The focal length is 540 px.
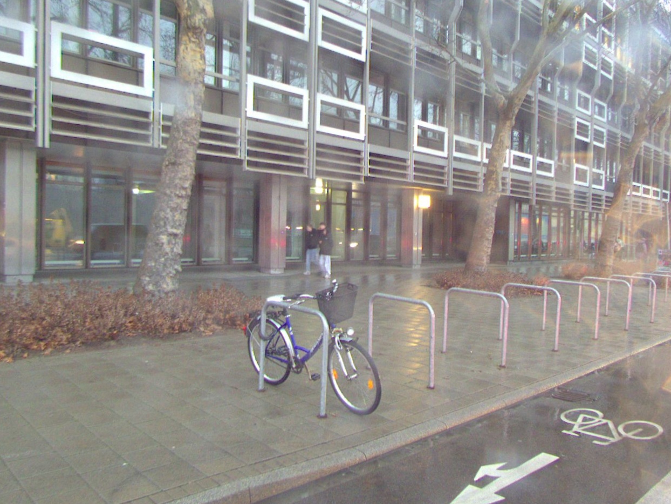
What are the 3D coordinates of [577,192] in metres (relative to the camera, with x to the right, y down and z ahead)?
(13.47, -3.18, 30.31)

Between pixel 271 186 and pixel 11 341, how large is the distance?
37.5 feet

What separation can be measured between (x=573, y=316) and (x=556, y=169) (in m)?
19.5

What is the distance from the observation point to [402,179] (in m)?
20.8

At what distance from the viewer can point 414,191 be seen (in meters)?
22.2

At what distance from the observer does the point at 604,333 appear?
9.01 m

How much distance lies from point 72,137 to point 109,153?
1777mm

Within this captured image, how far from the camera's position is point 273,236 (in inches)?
664

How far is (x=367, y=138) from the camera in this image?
17.7 meters

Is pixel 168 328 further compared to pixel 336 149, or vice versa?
pixel 336 149

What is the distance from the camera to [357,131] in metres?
17.3

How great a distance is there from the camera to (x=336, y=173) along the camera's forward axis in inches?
719

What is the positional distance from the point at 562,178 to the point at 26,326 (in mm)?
30596

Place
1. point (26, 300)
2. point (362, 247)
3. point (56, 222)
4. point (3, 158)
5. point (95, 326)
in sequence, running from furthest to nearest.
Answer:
point (56, 222) → point (362, 247) → point (3, 158) → point (26, 300) → point (95, 326)

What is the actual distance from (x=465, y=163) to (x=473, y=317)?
1320 centimetres

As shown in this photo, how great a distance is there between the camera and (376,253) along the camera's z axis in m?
28.8

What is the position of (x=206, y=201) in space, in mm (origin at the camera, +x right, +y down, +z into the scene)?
(-4756, -1815, 19614)

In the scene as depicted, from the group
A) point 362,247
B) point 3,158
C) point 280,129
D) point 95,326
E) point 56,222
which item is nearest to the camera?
point 95,326

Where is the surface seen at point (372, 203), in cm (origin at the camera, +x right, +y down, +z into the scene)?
(172, -214, 2467)

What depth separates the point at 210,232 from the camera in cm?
1951

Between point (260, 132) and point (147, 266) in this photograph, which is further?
point (260, 132)

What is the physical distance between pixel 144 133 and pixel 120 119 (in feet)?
2.24

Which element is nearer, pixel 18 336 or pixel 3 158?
pixel 18 336
